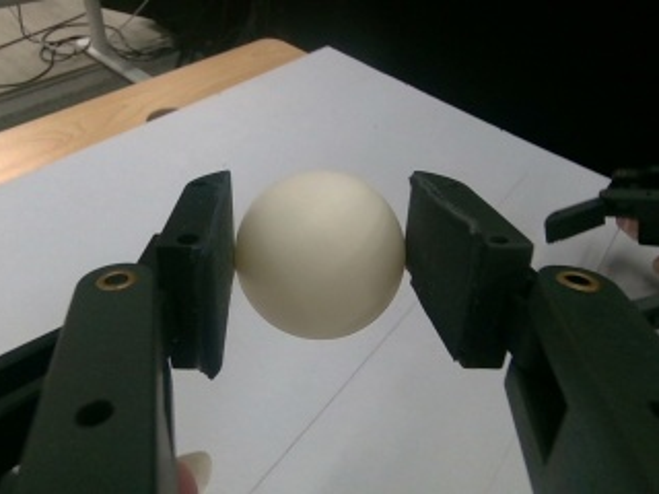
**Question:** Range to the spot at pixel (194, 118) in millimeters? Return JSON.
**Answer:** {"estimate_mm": 441}

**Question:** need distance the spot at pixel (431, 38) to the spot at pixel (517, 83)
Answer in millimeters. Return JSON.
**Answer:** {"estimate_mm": 276}

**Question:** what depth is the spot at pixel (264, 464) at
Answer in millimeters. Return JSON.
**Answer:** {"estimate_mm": 229}

